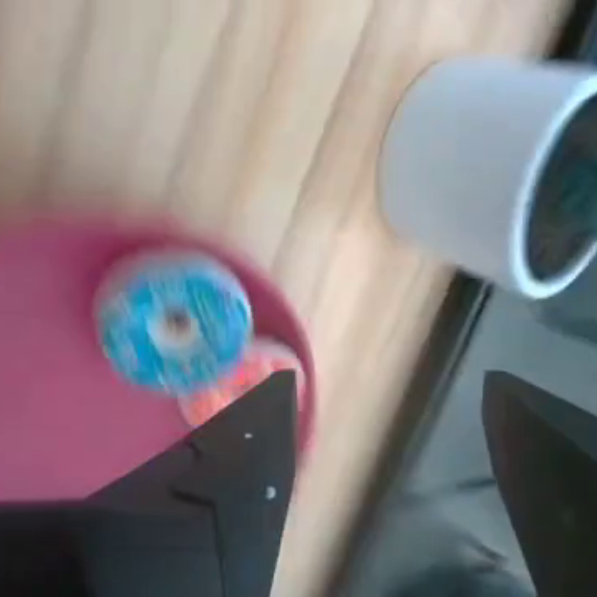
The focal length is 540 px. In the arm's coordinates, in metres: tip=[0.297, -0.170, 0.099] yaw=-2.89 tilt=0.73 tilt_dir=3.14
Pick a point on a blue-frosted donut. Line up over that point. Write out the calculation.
Blue-frosted donut: pixel (171, 325)
Going straight down, the gripper lands at: (191, 251)
Gap right in the image ≈ -0.012 m
Gap up in the image ≈ -0.021 m
Image right, in the arm's axes = (cos(yaw), sin(yaw)) = (cos(-2.89), sin(-2.89)) = (-0.969, -0.249)
Image up, in the arm's axes = (-sin(yaw), cos(yaw)) = (0.249, -0.969)
Move = gap right * image right + gap up * image up = -0.012 * (-0.969, -0.249) + (-0.021) * (0.249, -0.969) = (0.006, 0.023) m
Goal = tip + move = (0.297, -0.170) + (0.006, 0.023) = (0.303, -0.147) m
Length of the move = sqrt(0.006^2 + 0.023^2) = 0.024 m
Already lined up (within 0.02 m)? 0.024 >= 0.02, so no
